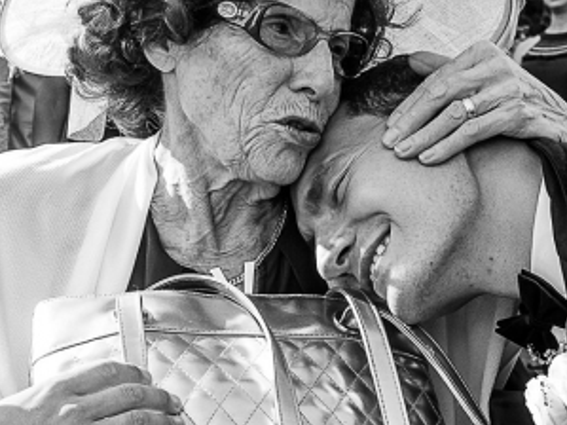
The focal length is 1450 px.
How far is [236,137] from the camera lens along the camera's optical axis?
275 cm

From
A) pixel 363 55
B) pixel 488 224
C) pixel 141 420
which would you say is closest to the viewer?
pixel 141 420

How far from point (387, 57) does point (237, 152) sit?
0.39 meters

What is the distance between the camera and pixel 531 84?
2.51m

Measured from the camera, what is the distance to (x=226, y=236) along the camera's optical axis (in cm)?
288

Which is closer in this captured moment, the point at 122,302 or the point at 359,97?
the point at 122,302

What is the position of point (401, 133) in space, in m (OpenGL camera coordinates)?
(0.19, 0.13, -2.43)

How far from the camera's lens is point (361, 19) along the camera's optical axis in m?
2.92

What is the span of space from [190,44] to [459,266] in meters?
0.76

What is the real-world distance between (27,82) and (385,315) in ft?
17.0

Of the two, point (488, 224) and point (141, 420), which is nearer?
point (141, 420)

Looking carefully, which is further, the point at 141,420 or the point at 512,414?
the point at 512,414

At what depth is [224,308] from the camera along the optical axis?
238cm

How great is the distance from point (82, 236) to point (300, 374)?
72 cm

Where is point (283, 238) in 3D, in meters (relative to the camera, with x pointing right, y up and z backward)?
(0.00, -0.05, -2.90)

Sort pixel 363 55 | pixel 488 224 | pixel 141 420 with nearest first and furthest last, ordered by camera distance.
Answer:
pixel 141 420
pixel 488 224
pixel 363 55

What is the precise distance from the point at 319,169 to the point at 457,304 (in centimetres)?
36

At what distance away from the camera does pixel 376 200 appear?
2.43m

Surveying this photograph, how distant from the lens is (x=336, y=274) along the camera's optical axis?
256 centimetres

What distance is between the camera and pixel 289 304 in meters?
2.47

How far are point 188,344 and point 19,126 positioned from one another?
18.1 ft

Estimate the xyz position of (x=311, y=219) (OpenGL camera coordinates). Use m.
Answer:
(0.05, -0.01, -2.66)

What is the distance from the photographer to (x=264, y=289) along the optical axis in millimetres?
2880
